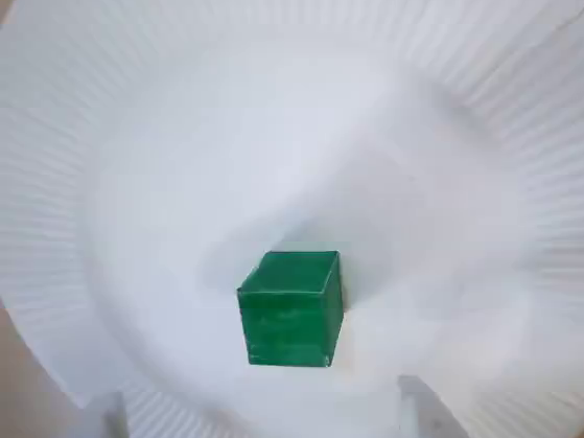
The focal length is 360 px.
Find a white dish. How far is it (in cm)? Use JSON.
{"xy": [437, 119], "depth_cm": 9.1}
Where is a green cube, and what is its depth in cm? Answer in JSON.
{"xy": [290, 306], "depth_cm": 8.9}
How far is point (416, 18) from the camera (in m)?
0.081
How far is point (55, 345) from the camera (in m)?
0.136
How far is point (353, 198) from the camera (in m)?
0.102
